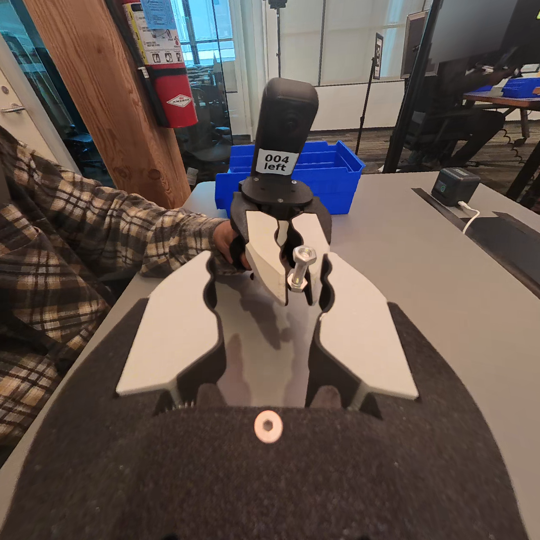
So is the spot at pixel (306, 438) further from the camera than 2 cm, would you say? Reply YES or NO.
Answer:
YES.
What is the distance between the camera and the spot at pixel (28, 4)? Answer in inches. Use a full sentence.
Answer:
The spot at pixel (28, 4) is at a depth of 18.7 in.
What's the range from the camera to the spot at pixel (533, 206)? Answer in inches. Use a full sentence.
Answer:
From the viewpoint of this photo, the spot at pixel (533, 206) is 76.9 in away.
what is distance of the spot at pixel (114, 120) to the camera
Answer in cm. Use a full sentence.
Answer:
The camera sees the spot at pixel (114, 120) at a depth of 60.6 cm.
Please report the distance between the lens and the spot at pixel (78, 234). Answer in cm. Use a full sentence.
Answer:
Looking through the camera, the spot at pixel (78, 234) is about 35.1 cm away.
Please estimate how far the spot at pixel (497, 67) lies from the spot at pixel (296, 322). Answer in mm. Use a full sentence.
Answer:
The real-world distance between the spot at pixel (497, 67) and the spot at pixel (296, 322) is approximately 2773 mm.
